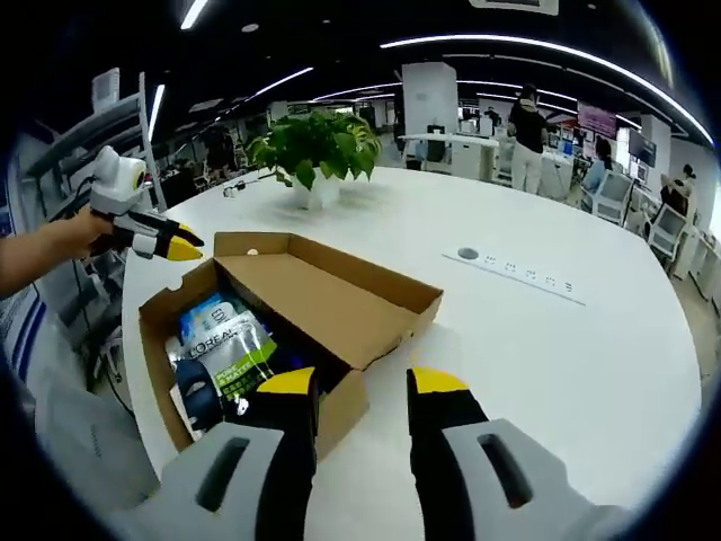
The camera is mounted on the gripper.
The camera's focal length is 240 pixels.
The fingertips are 12.0 centimeters off the tabletop.
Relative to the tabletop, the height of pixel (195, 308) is 3.8 centimeters.
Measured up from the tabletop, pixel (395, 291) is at 3.2 centimeters.
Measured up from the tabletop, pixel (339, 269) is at 3.2 centimeters.
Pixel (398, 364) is 0.0 centimeters above the tabletop.
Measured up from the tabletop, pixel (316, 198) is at 3.3 centimeters.
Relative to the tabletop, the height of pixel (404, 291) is 3.6 centimeters.
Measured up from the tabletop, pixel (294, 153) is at 18.0 centimeters.
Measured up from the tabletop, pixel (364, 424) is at 0.0 centimeters.
